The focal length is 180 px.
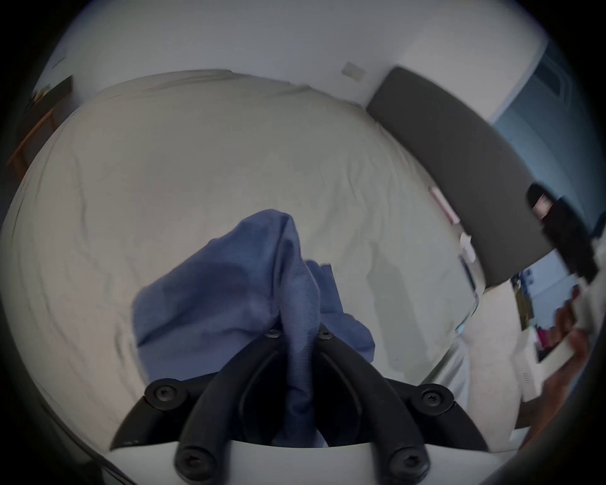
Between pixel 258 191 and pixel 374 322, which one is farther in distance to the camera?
pixel 258 191

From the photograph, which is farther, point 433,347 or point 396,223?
point 396,223

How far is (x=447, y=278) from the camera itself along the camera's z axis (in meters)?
0.411

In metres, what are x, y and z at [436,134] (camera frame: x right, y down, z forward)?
(0.733, -0.600, 0.693)

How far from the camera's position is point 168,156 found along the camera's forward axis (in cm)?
26.6

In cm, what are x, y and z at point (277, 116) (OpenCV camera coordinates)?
(-8.4, -42.0, 49.4)

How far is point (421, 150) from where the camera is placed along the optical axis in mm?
804

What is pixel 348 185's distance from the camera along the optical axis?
1.365ft

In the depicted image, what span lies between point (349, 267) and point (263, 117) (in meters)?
0.499

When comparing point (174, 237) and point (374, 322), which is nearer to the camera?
point (174, 237)

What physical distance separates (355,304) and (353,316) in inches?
1.09

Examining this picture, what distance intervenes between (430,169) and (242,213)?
101.5 centimetres

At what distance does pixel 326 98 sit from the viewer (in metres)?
0.894

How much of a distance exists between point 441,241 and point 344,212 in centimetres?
41.0

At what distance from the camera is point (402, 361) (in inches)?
9.54

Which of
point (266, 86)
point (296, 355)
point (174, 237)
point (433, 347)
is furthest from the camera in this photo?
point (266, 86)

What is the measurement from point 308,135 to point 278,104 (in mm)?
248

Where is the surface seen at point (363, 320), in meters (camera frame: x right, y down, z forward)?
(0.095, 0.122, 0.257)

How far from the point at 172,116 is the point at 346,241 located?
56.7 centimetres

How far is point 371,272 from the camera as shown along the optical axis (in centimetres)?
30.9

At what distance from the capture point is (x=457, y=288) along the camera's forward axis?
418 mm

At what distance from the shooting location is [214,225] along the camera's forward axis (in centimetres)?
24.1

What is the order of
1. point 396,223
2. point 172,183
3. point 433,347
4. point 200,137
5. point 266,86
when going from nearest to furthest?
point 172,183, point 433,347, point 200,137, point 396,223, point 266,86
